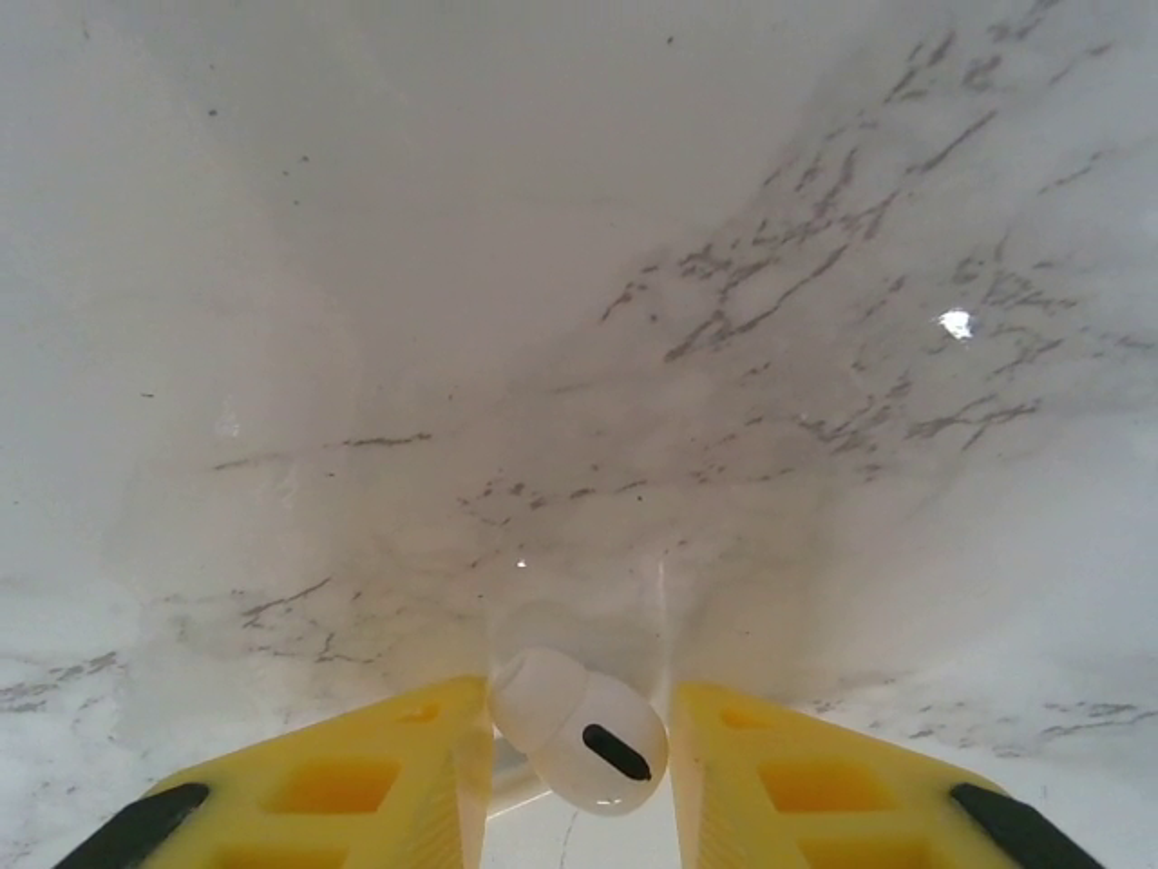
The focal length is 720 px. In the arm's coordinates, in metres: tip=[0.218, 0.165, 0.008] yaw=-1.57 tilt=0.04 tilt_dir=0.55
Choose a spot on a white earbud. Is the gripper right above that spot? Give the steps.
White earbud: pixel (583, 734)
Going straight down, the gripper lands at: (582, 711)
Error right in the picture ≈ 0.001 m
Error up in the picture ≈ 0.002 m
Picture right, in the arm's axes = (cos(yaw), sin(yaw)) = (cos(-1.57), sin(-1.57)) = (0.001, -1.000)
Picture up, in the arm's axes = (-sin(yaw), cos(yaw)) = (1.000, 0.001)
Move = error right × picture right + error up × picture up = 0.001 × (0.001, -1.000) + 0.002 × (1.000, 0.001) = (0.002, -0.001) m
Target = tip + move = (0.218, 0.165) + (0.002, -0.001) = (0.220, 0.164) m
Length of the move = √(0.002² + (-0.001)²) = 0.002 m
Lined up (within 0.02 m)? 0.002 < 0.02, so yes
